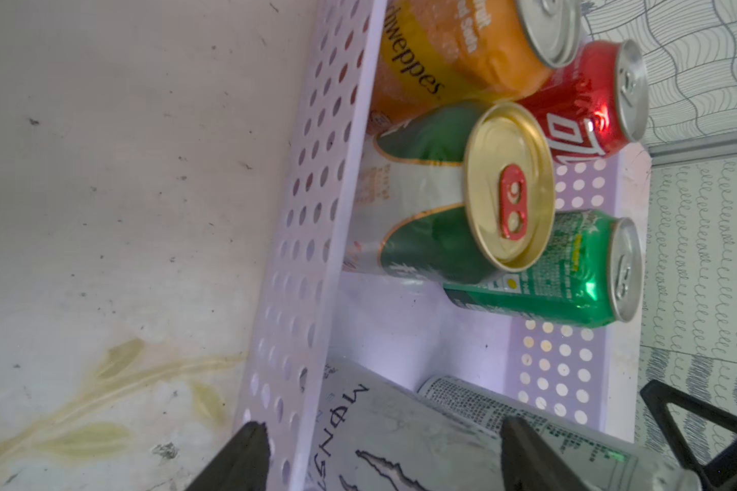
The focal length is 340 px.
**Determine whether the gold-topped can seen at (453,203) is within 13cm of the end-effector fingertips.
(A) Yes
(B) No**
A

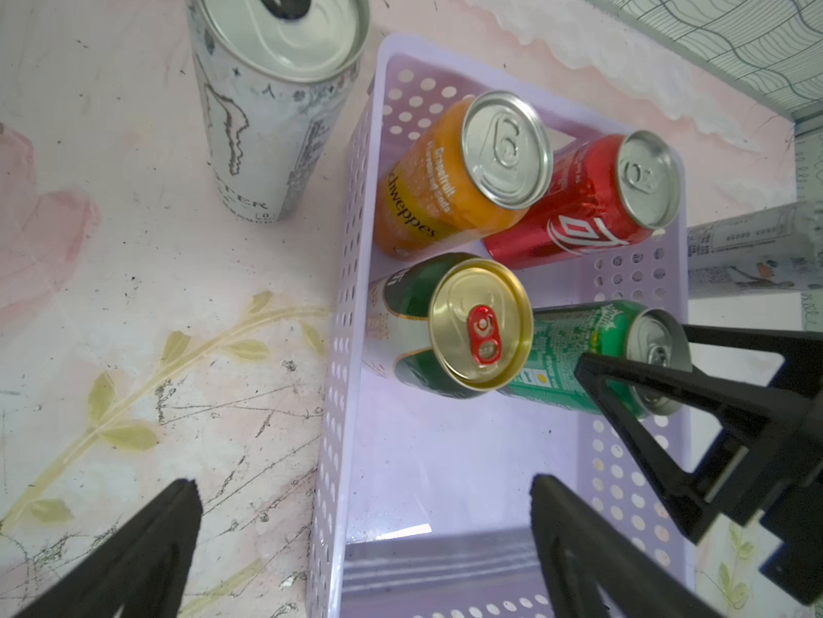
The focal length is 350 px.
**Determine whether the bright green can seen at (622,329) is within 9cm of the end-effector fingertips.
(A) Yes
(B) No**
B

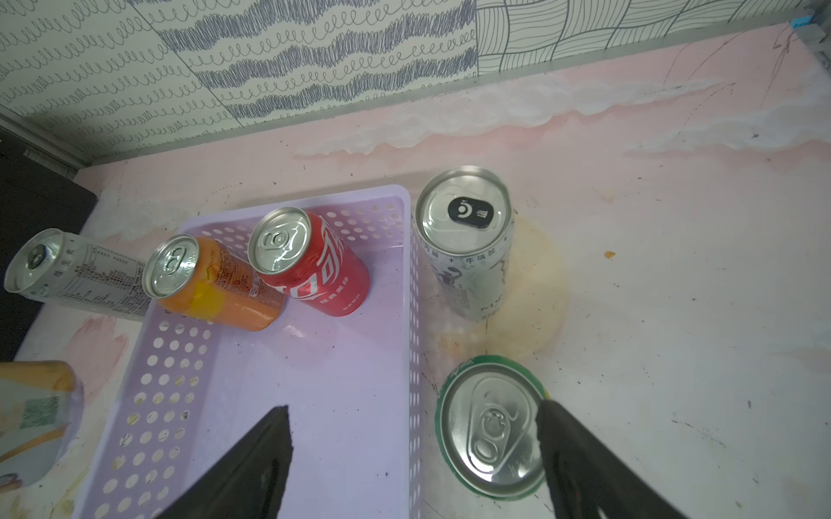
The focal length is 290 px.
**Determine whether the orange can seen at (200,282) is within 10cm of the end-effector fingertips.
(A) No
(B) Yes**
A

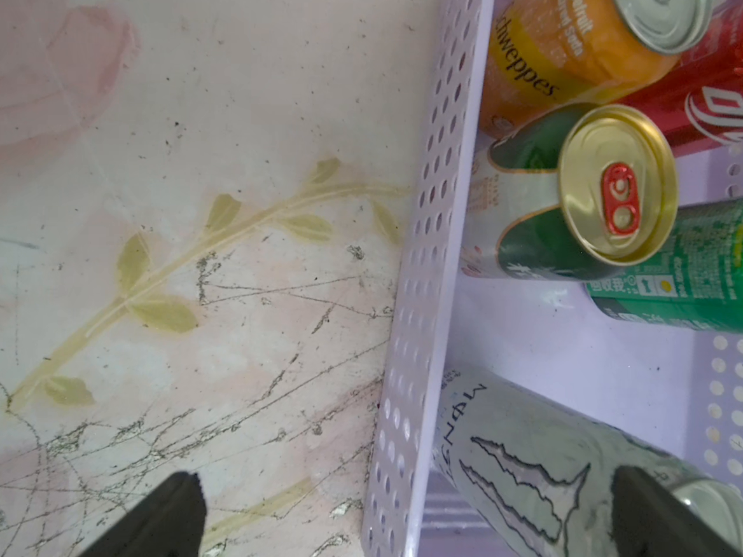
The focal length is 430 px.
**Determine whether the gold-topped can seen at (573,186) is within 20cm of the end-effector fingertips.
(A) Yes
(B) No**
A

